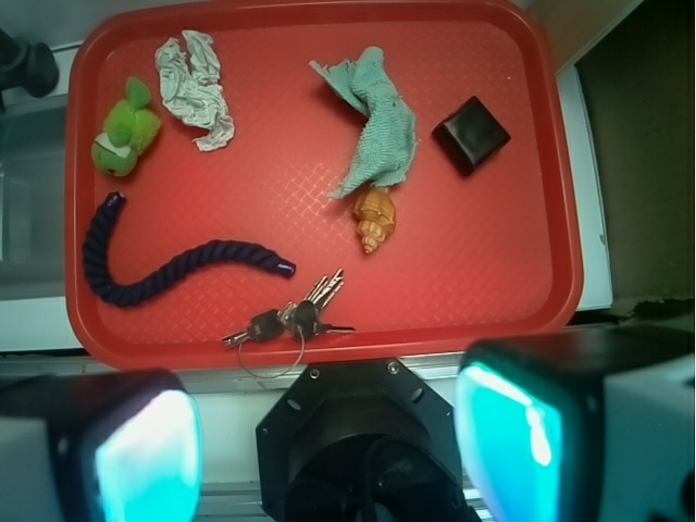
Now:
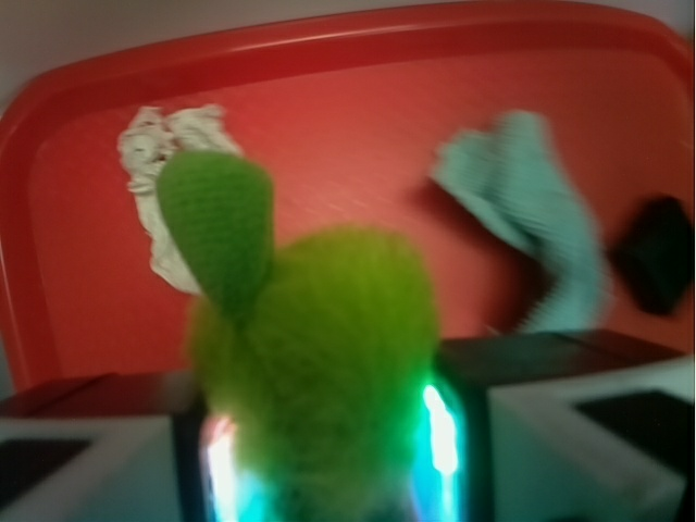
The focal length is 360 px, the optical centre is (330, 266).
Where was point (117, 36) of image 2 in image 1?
out of view
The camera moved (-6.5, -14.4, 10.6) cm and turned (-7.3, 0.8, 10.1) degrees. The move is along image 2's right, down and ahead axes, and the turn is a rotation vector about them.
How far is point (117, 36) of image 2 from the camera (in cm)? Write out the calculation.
In image 1: out of view, so can't triangulate
Depth by eye ≈ 15.0 cm
